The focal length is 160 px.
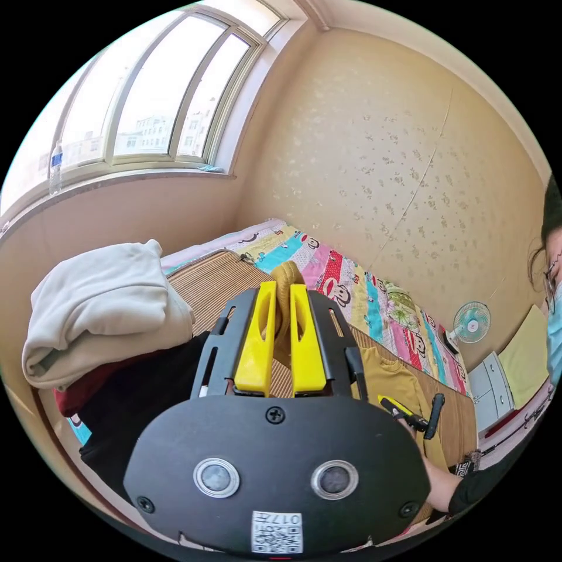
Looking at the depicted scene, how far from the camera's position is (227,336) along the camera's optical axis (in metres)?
0.080

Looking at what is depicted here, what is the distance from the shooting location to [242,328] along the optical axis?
85 mm

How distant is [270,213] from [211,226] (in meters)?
0.550

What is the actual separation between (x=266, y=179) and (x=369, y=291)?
4.191ft

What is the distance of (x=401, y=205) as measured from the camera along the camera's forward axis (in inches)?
37.66

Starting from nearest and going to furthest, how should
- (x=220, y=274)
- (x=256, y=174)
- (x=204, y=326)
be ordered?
(x=204, y=326) → (x=220, y=274) → (x=256, y=174)

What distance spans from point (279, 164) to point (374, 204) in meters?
0.858

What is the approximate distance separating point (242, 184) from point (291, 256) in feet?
3.112

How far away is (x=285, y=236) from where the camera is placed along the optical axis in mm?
1189

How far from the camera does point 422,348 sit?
0.779 metres

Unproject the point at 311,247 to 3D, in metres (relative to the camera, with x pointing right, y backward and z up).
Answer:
(0.214, -1.214, 0.302)

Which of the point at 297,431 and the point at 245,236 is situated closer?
the point at 297,431

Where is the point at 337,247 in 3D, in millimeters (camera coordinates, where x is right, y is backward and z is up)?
(453, -1314, 334)

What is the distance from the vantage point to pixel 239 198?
1.432 metres

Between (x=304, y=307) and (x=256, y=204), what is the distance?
5.179 ft

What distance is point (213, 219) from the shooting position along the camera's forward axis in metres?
1.308

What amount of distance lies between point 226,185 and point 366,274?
1.363 meters

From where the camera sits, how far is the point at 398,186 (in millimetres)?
904

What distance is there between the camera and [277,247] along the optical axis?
3.322 feet

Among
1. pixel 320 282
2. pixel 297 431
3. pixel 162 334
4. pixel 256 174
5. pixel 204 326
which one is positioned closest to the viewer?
pixel 297 431

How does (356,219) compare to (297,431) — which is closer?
(297,431)

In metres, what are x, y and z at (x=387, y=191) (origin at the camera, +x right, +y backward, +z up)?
(0.781, -0.959, 0.722)

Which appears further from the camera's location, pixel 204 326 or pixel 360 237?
pixel 360 237
